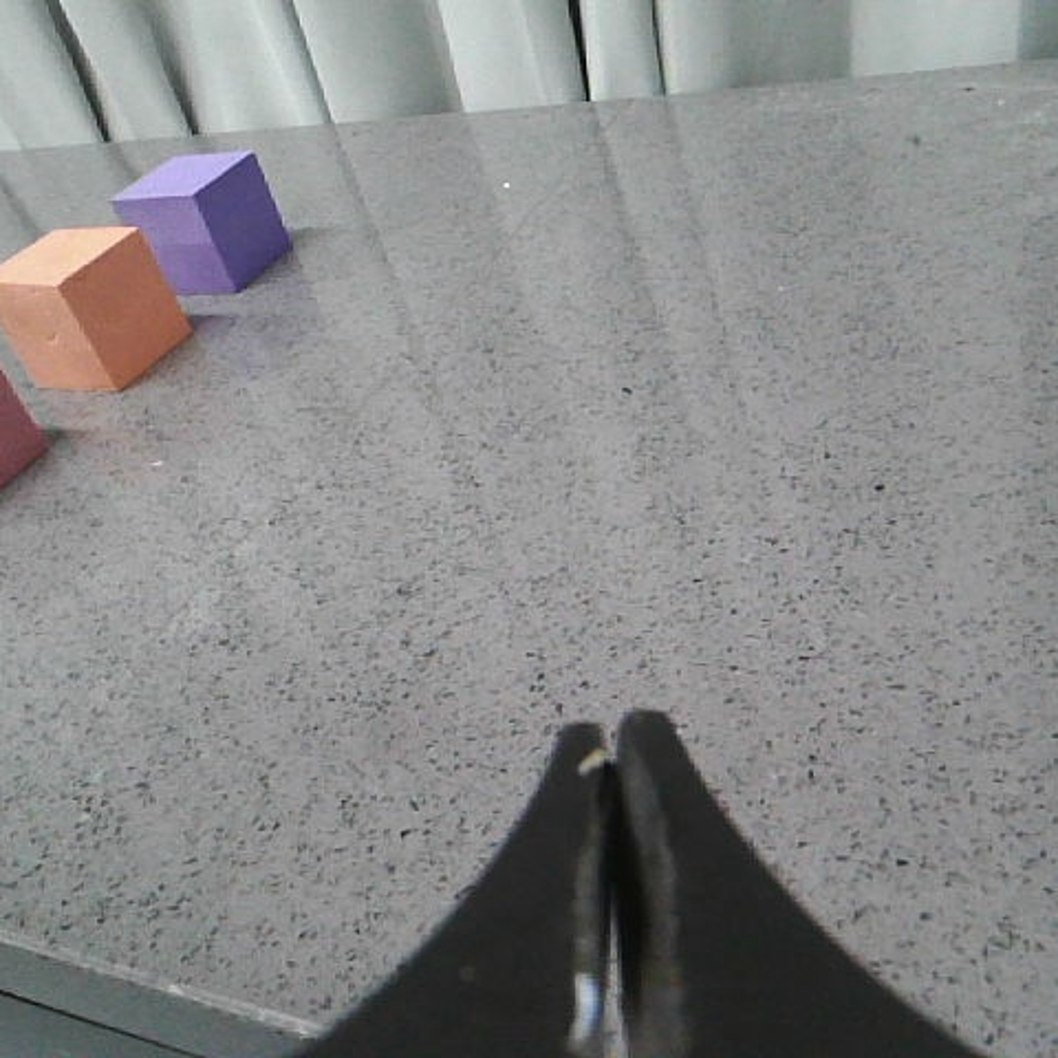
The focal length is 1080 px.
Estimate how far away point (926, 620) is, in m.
0.308
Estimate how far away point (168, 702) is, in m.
0.358
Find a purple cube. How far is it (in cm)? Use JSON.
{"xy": [208, 219], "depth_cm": 60.9}
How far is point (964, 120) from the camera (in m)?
0.585
